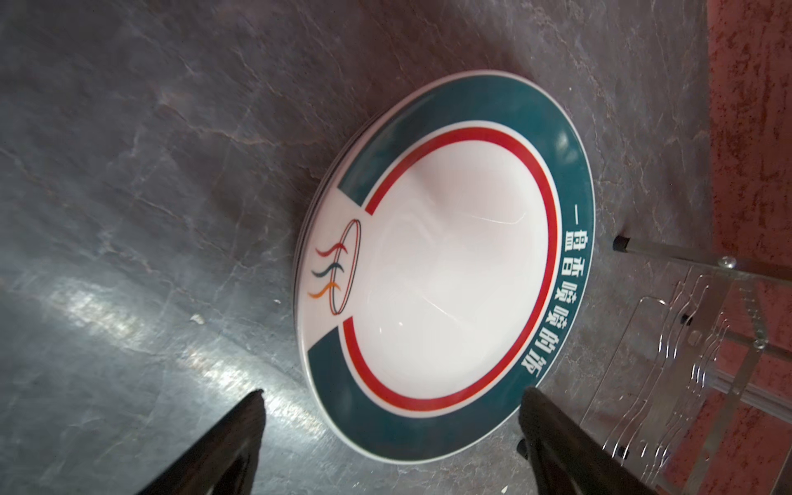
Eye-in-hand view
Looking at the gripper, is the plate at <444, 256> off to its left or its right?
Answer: Right
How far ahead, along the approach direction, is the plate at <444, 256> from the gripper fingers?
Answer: 0.075 metres
